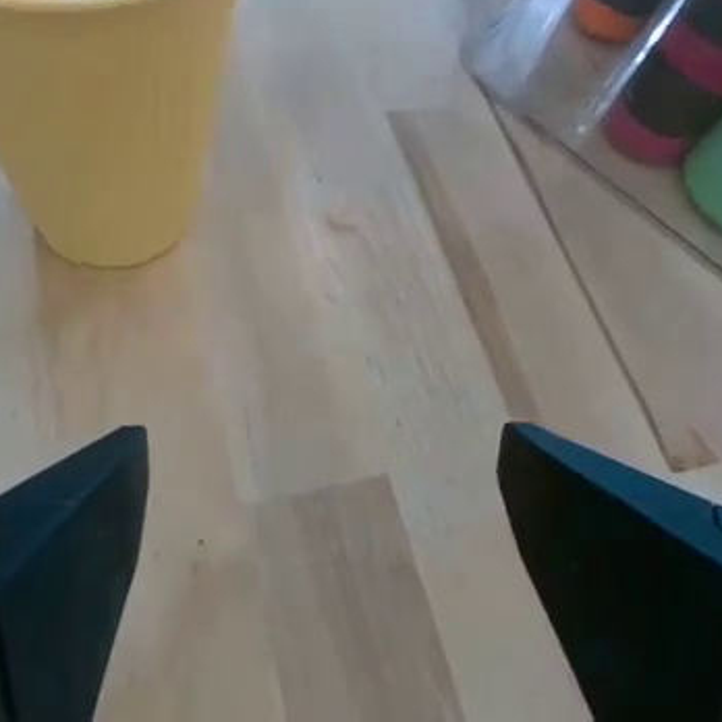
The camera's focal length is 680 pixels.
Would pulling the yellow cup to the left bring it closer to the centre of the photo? no
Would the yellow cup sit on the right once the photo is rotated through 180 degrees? yes
